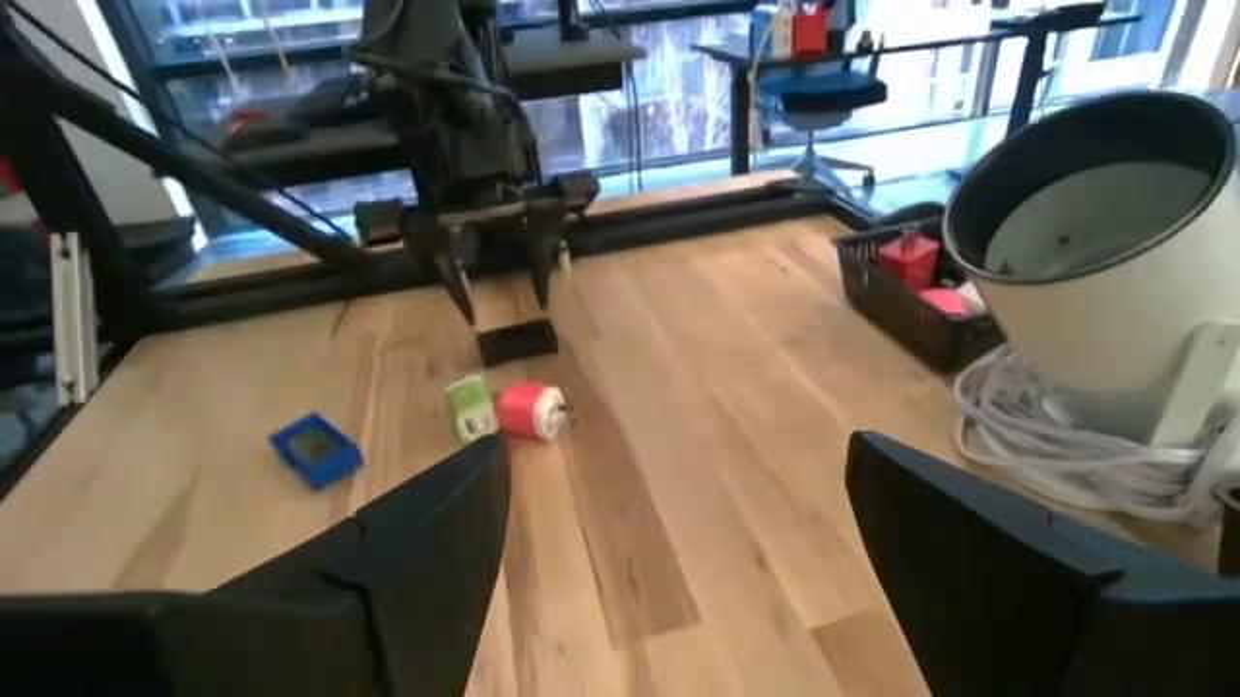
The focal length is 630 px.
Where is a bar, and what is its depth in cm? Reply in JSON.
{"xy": [514, 343], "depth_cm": 50.1}
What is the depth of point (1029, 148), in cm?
31.3
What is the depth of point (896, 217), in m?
0.612
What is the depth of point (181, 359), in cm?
54.6
